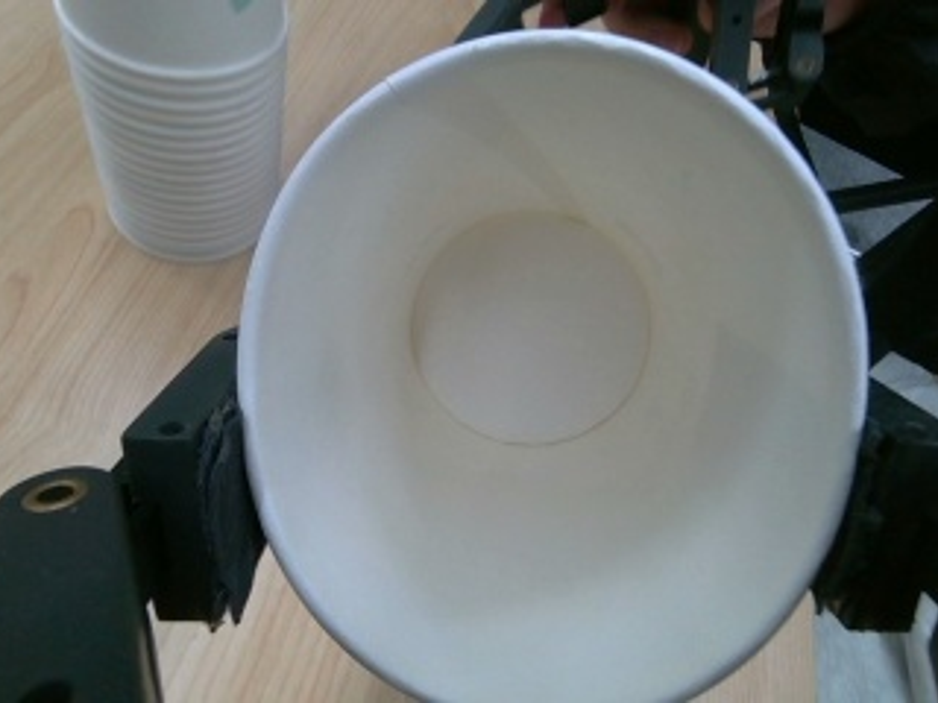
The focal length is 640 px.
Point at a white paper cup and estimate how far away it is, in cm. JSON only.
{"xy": [555, 358], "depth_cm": 12.5}
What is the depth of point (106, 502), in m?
0.065
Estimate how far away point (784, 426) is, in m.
0.082
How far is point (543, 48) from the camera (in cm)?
7.3
